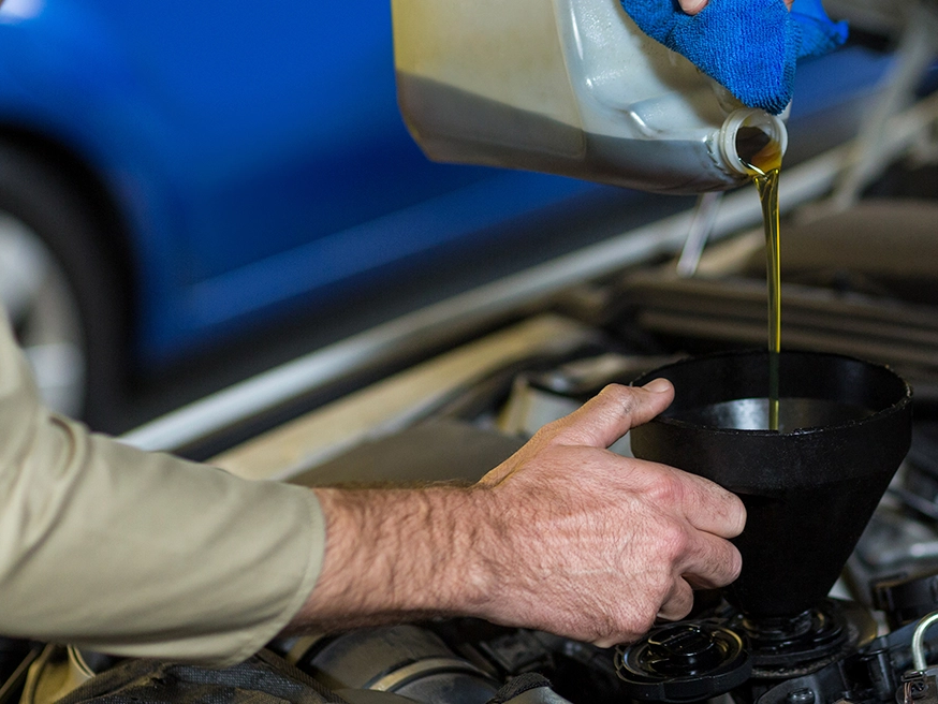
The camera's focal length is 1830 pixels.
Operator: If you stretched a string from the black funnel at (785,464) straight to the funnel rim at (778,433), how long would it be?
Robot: 0.015m
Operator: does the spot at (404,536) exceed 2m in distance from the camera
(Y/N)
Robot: N
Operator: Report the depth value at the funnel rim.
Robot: 0.834m
